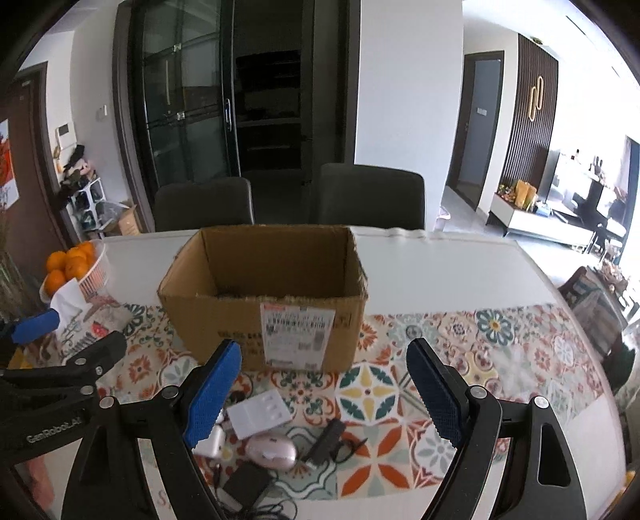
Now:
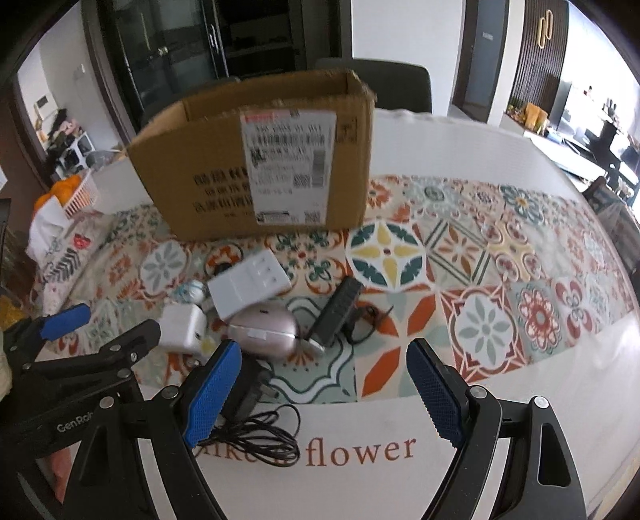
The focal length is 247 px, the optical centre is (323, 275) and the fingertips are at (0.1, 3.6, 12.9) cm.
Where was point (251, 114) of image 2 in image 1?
[269, 304]
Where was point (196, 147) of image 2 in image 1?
[221, 315]
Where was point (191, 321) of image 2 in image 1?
[215, 438]
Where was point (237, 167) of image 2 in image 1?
[254, 333]
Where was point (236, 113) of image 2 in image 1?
[256, 301]
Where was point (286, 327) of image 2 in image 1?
[289, 451]
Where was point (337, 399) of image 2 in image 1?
[323, 497]
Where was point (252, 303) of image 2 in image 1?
[263, 430]
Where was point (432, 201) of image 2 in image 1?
[411, 340]
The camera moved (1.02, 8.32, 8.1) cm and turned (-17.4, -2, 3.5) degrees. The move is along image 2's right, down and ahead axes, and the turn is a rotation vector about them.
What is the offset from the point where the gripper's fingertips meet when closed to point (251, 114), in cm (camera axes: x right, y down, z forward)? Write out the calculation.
In image 1: (269, 304)
Lens distortion: too large to triangulate
Depth by eye ~ 15.4 cm
Right of the camera ~ -5.5 cm
Down from the camera ~ -12.4 cm
Offset = (right, down, depth) - fingertips = (-5.5, -12.4, 15.4) - (0.1, 3.6, 12.9) = (-5.6, -16.0, 2.5) cm
Would the fingertips close on that exact spot? no
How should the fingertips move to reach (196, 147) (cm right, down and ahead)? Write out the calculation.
In image 1: (221, 315)
Lens distortion: too large to triangulate
Depth by eye ~ 17.2 cm
Right of the camera ~ -11.0 cm
Down from the camera ~ -11.1 cm
Offset = (right, down, depth) - fingertips = (-11.0, -11.1, 17.2) - (0.1, 3.6, 12.9) = (-11.1, -14.7, 4.3) cm
Would the fingertips close on that exact spot? no
